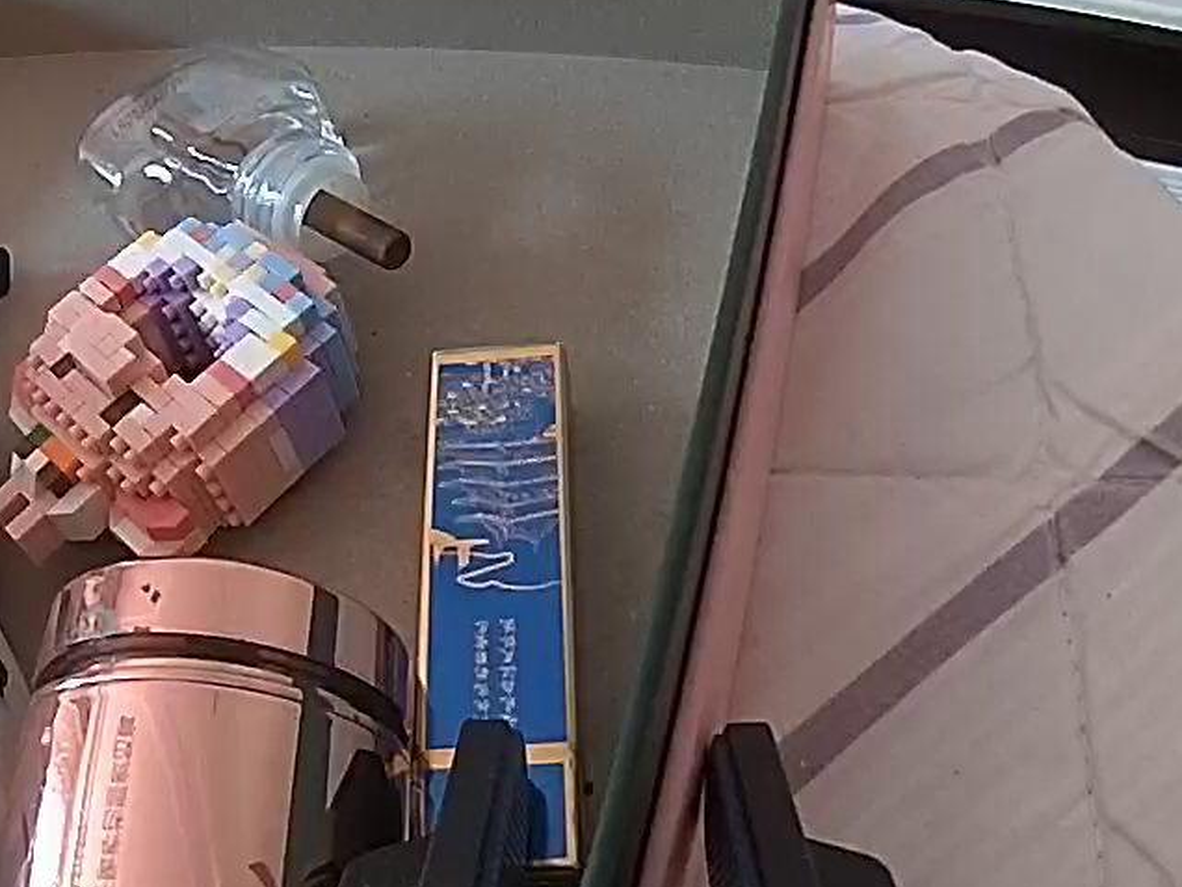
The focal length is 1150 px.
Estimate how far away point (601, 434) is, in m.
0.177
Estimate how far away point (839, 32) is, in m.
0.245
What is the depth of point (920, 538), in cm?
16.3
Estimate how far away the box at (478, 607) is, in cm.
14.6
